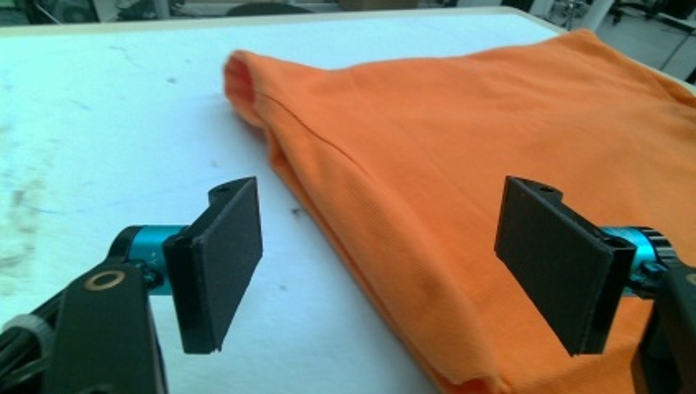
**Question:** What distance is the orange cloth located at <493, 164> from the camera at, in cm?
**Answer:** Estimated at 22.7 cm.

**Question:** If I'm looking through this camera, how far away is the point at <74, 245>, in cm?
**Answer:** Around 15.2 cm.

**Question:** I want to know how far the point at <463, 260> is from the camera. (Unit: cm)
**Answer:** The camera is 17.4 cm from the point at <463, 260>.

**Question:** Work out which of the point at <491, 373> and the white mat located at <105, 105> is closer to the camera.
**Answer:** The point at <491, 373> is closest.

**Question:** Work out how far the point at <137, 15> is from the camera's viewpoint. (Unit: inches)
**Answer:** Looks like 66.7 in.

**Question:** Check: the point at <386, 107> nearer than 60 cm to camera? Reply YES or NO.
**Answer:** YES

